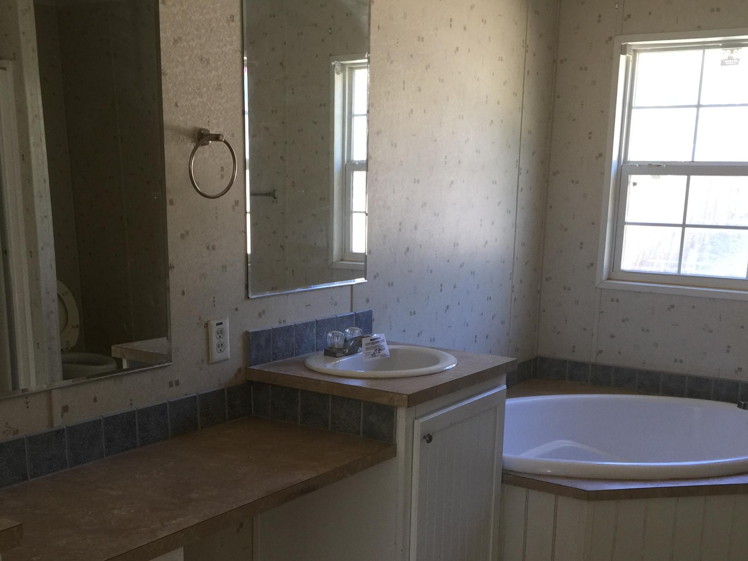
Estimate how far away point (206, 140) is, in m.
2.353
